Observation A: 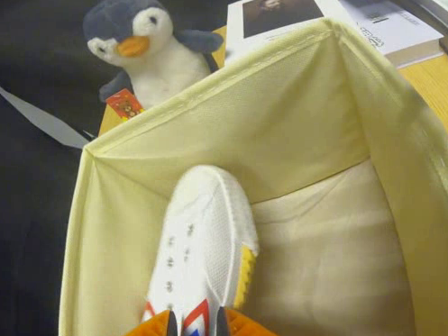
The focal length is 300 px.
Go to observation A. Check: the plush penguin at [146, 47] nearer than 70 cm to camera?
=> yes
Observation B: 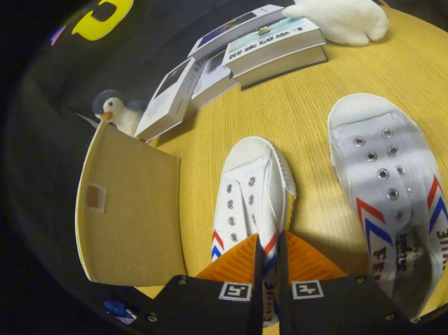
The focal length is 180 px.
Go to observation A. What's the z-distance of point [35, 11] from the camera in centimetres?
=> 51.1 cm
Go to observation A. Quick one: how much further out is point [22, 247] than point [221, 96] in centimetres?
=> 41.3 cm
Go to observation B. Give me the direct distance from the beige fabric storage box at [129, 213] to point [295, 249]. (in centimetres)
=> 22.5 cm
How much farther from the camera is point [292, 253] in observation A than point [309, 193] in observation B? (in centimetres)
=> 6.4 cm
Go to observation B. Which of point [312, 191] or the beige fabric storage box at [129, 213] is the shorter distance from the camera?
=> point [312, 191]
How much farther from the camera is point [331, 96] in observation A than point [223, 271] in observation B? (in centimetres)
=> 8.7 cm
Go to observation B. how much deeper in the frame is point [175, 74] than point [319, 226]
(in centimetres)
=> 28.6 cm
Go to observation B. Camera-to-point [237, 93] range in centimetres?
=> 31.9 cm
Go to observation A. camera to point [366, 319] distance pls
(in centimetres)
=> 18.3 cm
